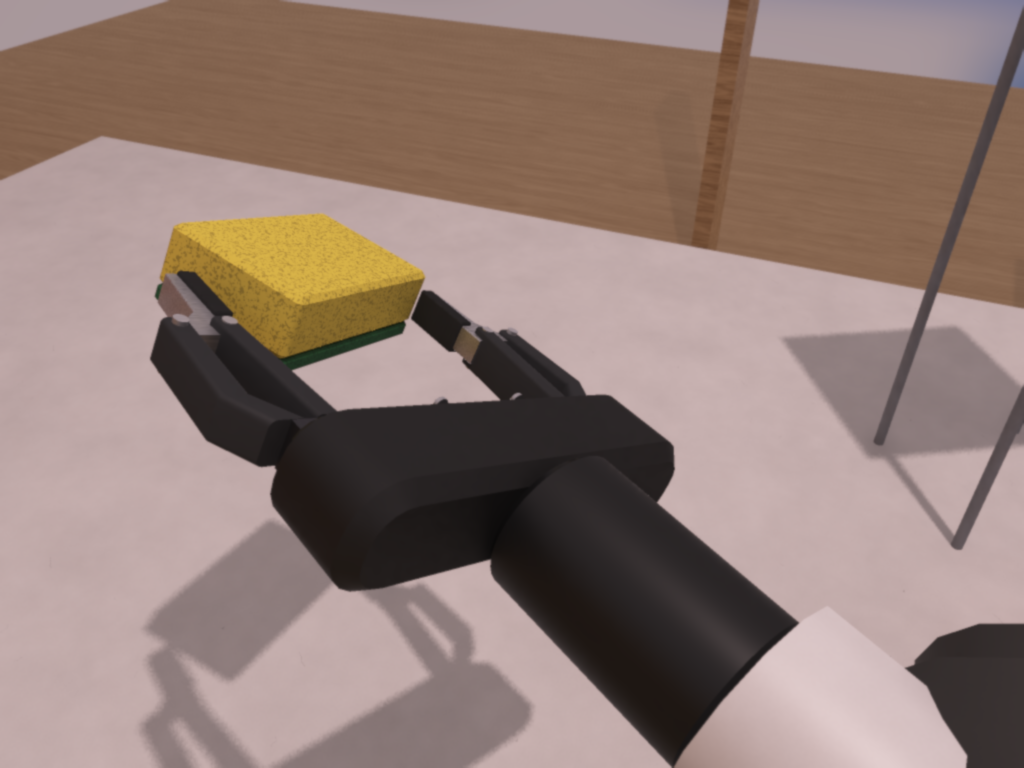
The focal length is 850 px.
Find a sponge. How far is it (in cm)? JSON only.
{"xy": [299, 282], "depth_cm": 28.1}
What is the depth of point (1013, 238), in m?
2.763
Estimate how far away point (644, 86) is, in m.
4.004
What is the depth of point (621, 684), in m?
0.202
